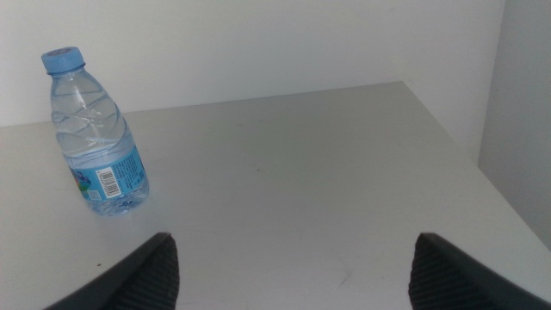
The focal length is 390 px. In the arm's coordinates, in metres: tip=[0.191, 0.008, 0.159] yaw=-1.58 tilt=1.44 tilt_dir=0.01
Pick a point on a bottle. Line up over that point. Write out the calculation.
Bottle: at (95, 134)
Going straight down, the gripper lands: below the image
Error right in the image ≈ -0.179 m
Error up in the image ≈ 0.233 m
Image right, in the arm's axes = (cos(yaw), sin(yaw)) = (cos(-1.58), sin(-1.58)) = (-0.009, -1.000)
Image up, in the arm's axes = (-sin(yaw), cos(yaw)) = (1.000, -0.009)
Move = error right · image right + error up · image up = -0.179 · (-0.009, -1.000) + 0.233 · (1.000, -0.009) = (0.235, 0.177) m
Goal = tip + move = (0.191, 0.008) + (0.235, 0.177) = (0.426, 0.185) m
Distance to move = √(0.235² + 0.177²) = 0.294 m
Lined up to begin with (within 0.02 m)? 0.294 ≥ 0.02, so no
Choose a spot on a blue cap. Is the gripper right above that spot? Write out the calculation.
Blue cap: at (64, 59)
Going straight down, the gripper lands: below the image
Error right in the image ≈ -0.186 m
Error up in the image ≈ 0.239 m
Image right, in the arm's axes = (cos(yaw), sin(yaw)) = (cos(-1.58), sin(-1.58)) = (-0.009, -1.000)
Image up, in the arm's axes = (-sin(yaw), cos(yaw)) = (1.000, -0.009)
Move = error right · image right + error up · image up = -0.186 · (-0.009, -1.000) + 0.239 · (1.000, -0.009) = (0.241, 0.184) m
Goal = tip + move = (0.191, 0.008) + (0.241, 0.184) = (0.432, 0.192) m
Distance to move = √(0.241² + 0.184²) = 0.303 m
Lined up (within 0.02 m)? 0.303 ≥ 0.02, so no
